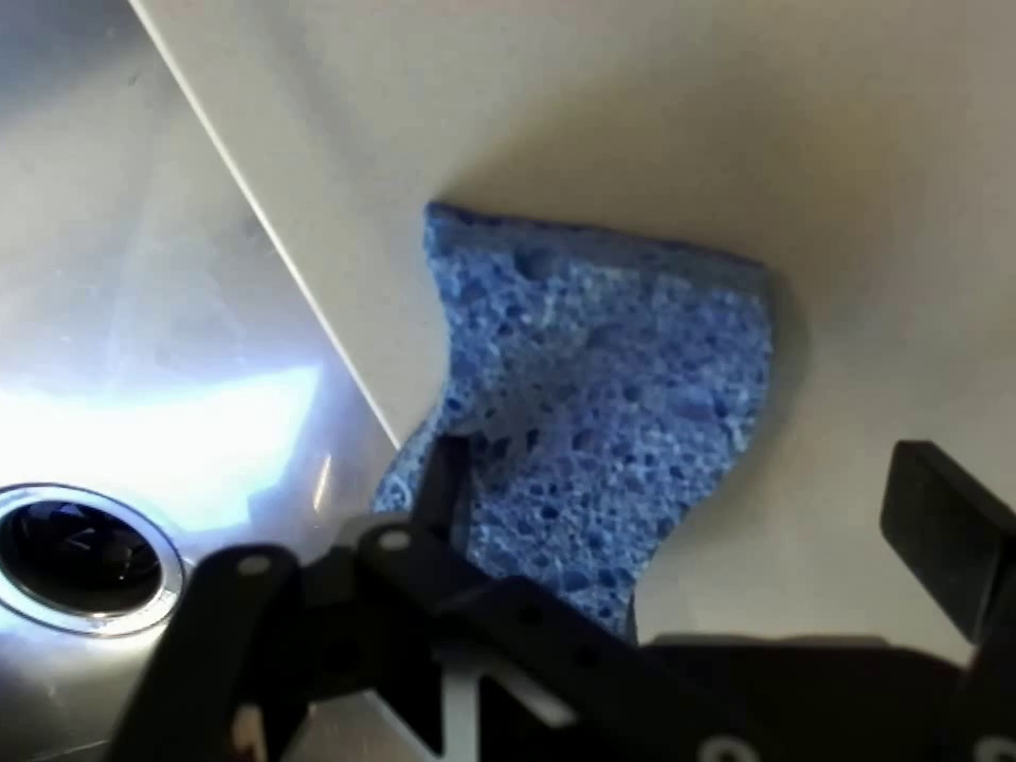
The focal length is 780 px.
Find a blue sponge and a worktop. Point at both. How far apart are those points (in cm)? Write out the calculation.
Blue sponge: at (632, 413), depth ≈ 15.9 cm
Worktop: at (992, 265), depth ≈ 15.8 cm
Difference across the image ≈ 7.9 cm
Depth difference = 15.9 − 15.8 = 0.1 cm
Total distance = √(difference across the image² + depth difference²) = √(7.9² + 0.1²) = 7.9 cm
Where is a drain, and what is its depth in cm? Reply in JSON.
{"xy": [166, 577], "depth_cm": 44.3}
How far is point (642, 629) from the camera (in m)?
0.21
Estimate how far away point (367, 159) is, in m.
0.14
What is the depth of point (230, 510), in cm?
41.4
